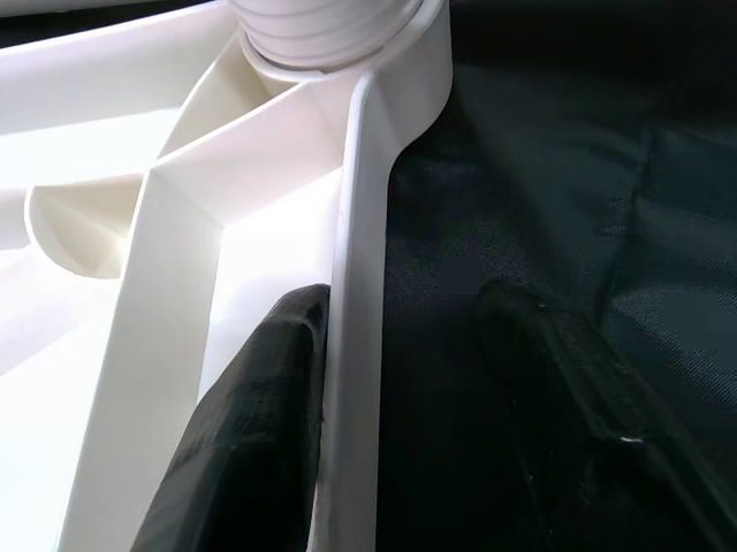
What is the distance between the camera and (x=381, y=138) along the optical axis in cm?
11.4

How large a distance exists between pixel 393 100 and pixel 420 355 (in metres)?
0.061

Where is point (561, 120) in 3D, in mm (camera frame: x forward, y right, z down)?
(126, 51, -42)

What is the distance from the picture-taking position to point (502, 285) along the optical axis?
0.106m

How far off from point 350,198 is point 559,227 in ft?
0.180

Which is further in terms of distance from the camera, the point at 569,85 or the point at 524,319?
the point at 569,85

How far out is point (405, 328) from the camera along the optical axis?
11.6cm

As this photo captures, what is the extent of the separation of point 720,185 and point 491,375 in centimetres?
7.0

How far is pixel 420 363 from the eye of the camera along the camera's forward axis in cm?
11.0

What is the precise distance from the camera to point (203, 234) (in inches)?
5.35

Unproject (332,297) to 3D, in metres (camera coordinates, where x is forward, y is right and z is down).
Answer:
(0.083, -0.007, 0.004)

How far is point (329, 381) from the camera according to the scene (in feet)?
0.254

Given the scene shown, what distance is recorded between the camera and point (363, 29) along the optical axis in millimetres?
98

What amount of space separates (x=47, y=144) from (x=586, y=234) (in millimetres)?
187

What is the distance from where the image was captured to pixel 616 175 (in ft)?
0.381

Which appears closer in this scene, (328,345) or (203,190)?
(328,345)

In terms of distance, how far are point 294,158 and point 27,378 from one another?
10.6 centimetres

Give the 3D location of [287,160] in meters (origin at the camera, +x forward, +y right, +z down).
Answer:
(0.129, -0.023, -0.032)

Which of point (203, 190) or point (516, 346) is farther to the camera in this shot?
point (203, 190)

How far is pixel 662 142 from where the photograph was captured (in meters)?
0.117

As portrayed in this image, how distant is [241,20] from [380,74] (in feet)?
0.112
